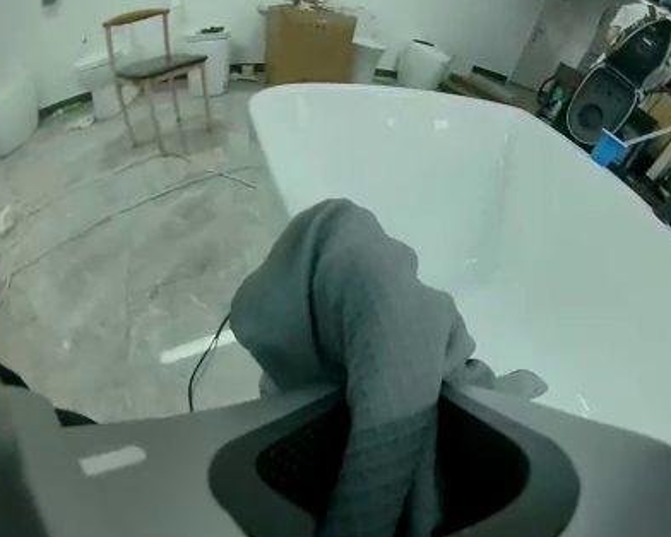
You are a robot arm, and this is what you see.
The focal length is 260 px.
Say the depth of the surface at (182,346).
86.8 cm.
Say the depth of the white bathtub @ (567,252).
51.0 cm.
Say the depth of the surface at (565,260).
51.7 cm.
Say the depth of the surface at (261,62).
227.5 cm.
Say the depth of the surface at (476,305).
74.8 cm.
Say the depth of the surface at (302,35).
153.8 cm.
